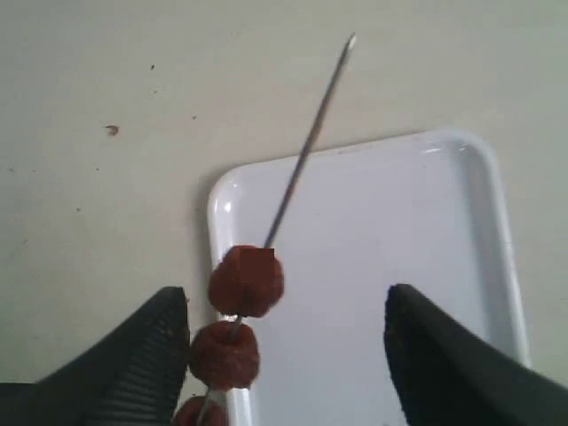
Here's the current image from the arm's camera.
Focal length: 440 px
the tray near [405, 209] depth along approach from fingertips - 6.8 in
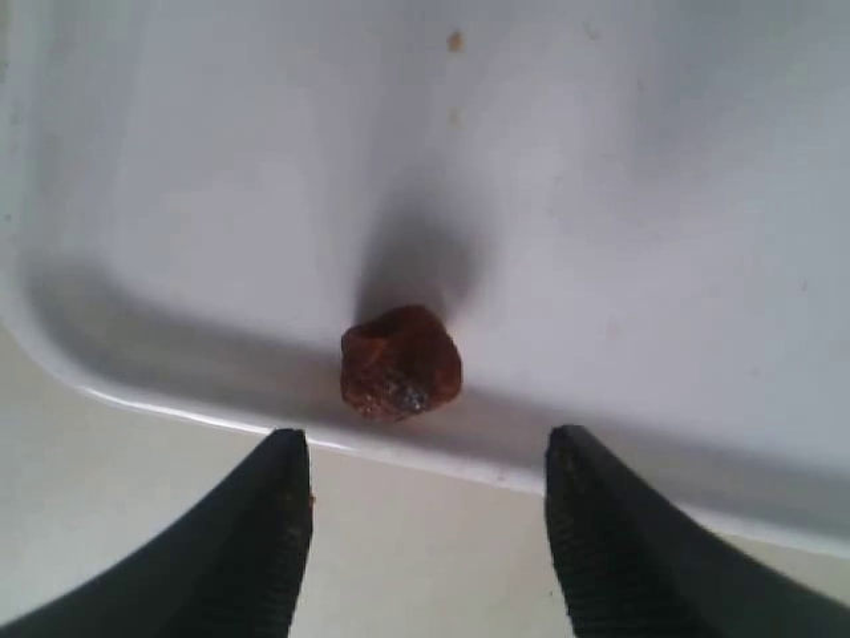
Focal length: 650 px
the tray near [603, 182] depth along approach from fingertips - 1.5 in
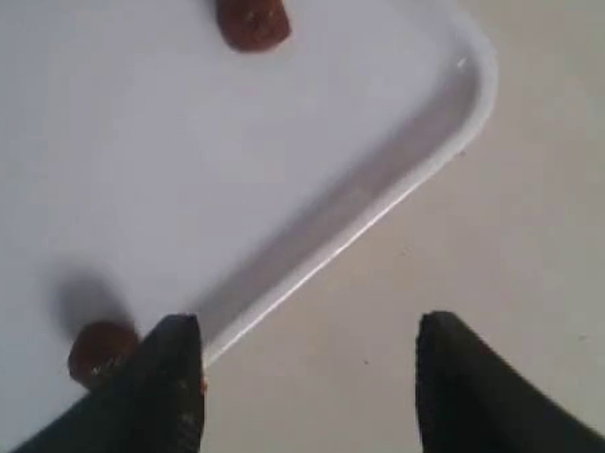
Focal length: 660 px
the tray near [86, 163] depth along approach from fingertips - 5.1 in
